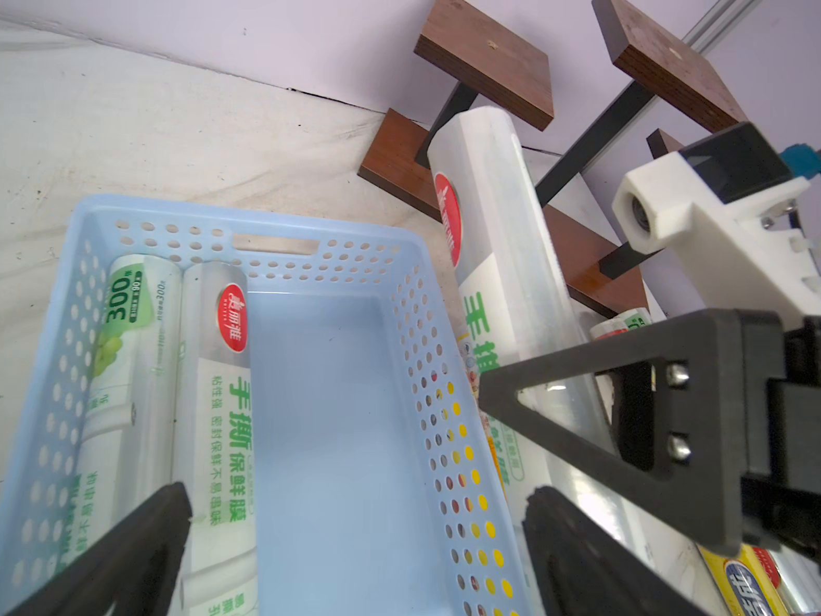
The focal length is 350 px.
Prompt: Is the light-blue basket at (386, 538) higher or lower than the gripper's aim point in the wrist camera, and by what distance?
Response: 0.178 meters down.

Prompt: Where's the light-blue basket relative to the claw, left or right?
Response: Right.

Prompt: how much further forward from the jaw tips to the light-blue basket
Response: 0.100 meters.

